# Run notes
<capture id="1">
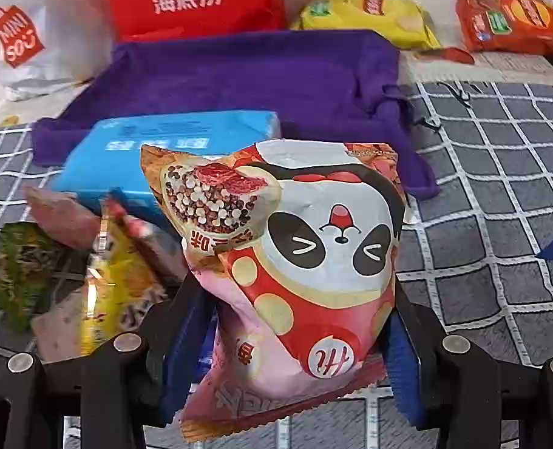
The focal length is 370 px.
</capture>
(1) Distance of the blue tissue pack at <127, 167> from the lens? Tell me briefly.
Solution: Maybe 22.8 cm.
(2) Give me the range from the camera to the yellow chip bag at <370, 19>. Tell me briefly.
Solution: 41.0 cm or so.
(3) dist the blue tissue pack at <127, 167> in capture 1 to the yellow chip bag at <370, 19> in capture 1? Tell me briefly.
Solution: Roughly 35.9 cm.
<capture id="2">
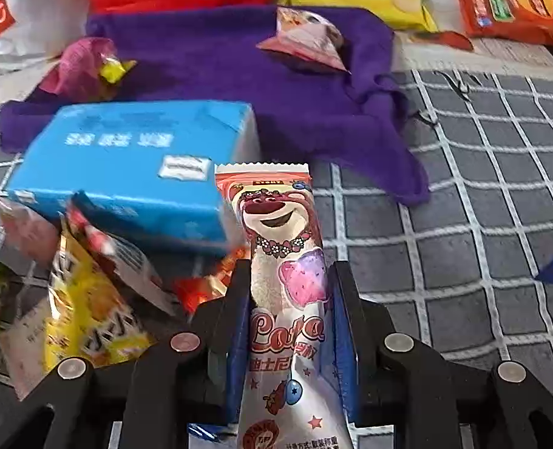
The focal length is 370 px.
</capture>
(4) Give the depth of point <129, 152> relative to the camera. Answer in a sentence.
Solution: It's about 19.9 cm away.
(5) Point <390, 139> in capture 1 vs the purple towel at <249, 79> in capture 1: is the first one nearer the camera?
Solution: Yes
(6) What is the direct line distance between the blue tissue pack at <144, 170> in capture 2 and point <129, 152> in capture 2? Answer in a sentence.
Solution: The distance is about 1.9 cm.
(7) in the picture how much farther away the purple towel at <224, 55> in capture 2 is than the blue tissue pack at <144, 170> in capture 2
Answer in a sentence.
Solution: My estimate is 16.6 cm.
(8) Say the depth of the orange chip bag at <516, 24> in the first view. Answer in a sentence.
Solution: That's 38.0 cm.
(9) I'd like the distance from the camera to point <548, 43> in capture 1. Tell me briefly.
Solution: 37.5 cm, roughly.
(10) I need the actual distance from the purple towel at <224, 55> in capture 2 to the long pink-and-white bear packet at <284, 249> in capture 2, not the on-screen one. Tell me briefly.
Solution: Estimated: 31.0 cm.
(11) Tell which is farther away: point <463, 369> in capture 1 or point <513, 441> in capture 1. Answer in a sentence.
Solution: The farther one is point <513, 441> in capture 1.
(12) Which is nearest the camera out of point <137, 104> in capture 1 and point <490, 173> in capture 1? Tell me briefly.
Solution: Closer: point <490, 173> in capture 1
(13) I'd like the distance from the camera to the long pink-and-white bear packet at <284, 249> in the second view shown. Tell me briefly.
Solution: About 11.4 cm from the camera.
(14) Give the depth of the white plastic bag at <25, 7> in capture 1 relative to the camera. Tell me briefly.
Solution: About 36.1 cm from the camera.
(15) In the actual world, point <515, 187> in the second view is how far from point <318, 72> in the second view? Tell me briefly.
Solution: roughly 19.7 cm
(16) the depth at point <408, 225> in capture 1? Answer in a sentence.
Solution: That's 23.9 cm.
